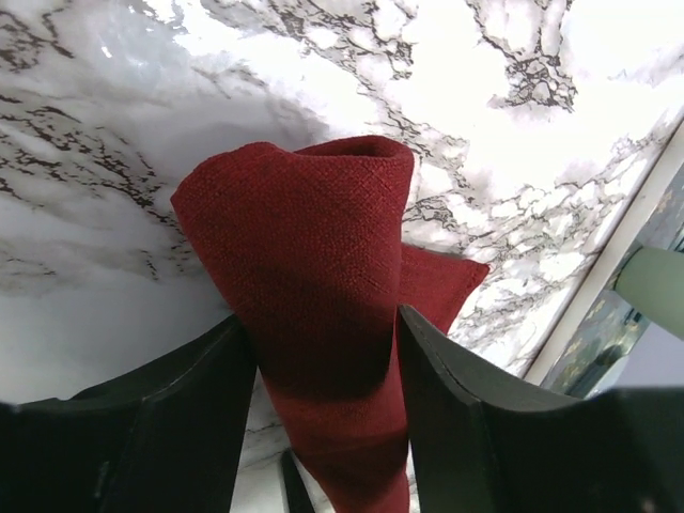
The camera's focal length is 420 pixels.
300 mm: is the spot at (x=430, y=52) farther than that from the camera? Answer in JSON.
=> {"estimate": false}
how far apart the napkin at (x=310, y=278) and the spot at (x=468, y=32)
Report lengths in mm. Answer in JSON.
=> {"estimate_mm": 108}
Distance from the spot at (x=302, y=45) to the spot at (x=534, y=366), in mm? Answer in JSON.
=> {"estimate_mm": 373}
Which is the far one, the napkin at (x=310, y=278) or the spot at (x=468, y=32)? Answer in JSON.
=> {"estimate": "spot at (x=468, y=32)"}
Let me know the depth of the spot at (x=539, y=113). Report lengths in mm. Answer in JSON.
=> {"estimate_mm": 199}
